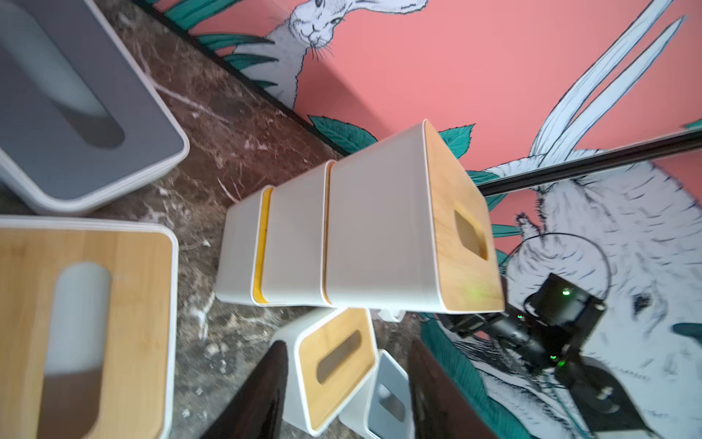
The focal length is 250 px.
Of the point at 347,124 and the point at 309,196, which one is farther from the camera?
the point at 347,124

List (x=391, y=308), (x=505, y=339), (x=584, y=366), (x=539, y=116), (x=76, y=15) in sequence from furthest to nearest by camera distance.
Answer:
(x=539, y=116) → (x=505, y=339) → (x=584, y=366) → (x=76, y=15) → (x=391, y=308)

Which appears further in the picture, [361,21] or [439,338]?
[439,338]

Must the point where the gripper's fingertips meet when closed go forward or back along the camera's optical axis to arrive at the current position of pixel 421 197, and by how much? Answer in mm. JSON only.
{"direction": "forward", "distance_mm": 65}

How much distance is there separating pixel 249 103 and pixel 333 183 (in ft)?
0.916

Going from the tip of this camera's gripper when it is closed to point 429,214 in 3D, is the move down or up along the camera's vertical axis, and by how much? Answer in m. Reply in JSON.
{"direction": "up", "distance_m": 0.050}

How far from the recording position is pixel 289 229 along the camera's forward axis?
0.808 ft

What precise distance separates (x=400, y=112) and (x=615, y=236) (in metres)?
0.578

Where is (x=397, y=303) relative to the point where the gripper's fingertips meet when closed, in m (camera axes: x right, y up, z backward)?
(0.035, -0.005, -0.066)

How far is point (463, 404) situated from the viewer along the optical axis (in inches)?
2.49

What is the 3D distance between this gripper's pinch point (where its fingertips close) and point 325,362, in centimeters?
30.2

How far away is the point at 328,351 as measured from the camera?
36.3cm

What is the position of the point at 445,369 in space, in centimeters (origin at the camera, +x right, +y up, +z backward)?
(29.7, -43.2, -72.6)

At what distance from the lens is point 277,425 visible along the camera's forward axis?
8.4cm

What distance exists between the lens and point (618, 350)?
526mm

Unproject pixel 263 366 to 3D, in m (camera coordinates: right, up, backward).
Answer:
(-0.026, -0.046, -0.079)

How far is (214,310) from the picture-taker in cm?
31.0

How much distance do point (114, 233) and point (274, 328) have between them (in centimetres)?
23.3

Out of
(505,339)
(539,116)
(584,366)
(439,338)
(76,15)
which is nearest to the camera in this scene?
(76,15)

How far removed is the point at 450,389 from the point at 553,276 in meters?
0.392

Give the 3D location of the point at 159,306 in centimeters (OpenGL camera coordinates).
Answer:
(-16.6, -7.9, -22.2)

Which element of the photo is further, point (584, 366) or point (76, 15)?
point (584, 366)

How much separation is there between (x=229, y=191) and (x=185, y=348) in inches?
7.45

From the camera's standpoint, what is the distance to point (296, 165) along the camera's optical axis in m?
0.463

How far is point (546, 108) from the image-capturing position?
504 mm

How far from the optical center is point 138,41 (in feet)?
0.982

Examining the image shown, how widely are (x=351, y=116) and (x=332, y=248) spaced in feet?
1.311
